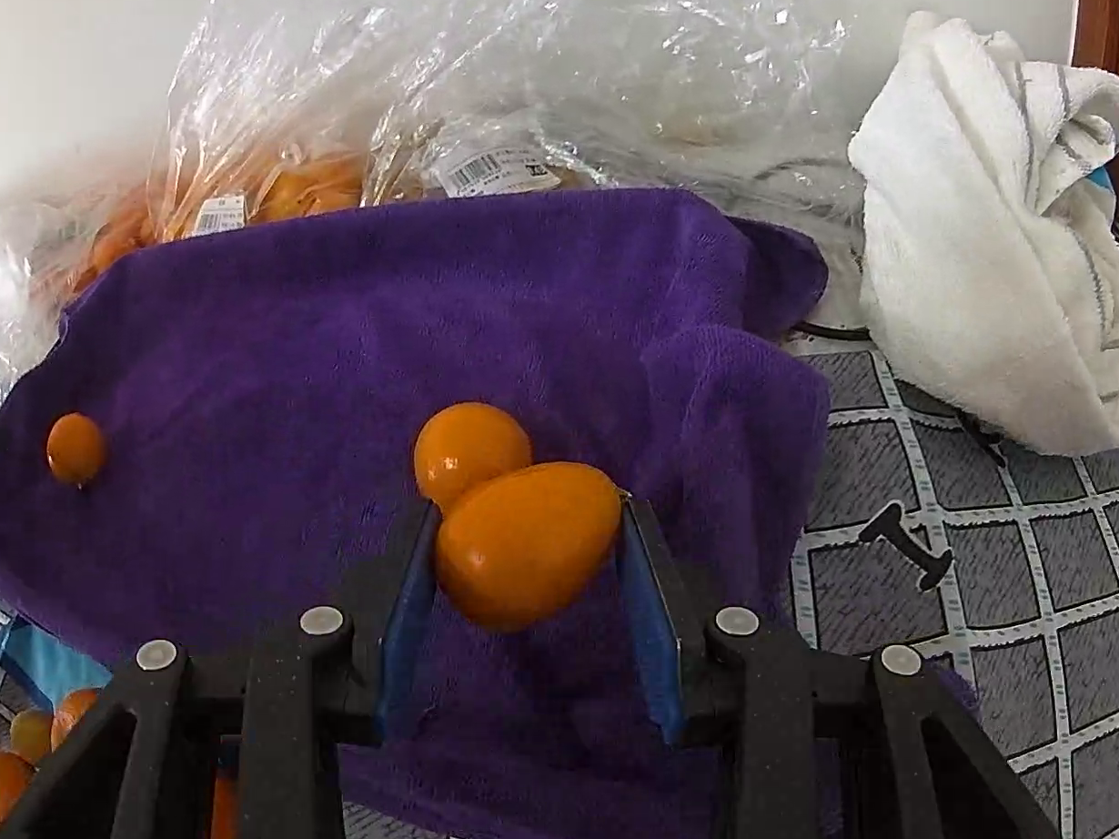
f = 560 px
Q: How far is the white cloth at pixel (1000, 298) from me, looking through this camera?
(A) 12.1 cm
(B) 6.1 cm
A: (A) 12.1 cm
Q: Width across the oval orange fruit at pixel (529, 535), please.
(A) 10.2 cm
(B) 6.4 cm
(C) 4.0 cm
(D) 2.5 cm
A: (C) 4.0 cm
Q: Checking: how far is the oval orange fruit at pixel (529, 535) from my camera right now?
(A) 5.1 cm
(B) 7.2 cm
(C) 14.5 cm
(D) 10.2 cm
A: (D) 10.2 cm
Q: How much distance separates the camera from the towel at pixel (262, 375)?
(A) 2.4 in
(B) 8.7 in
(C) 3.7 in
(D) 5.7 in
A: (B) 8.7 in
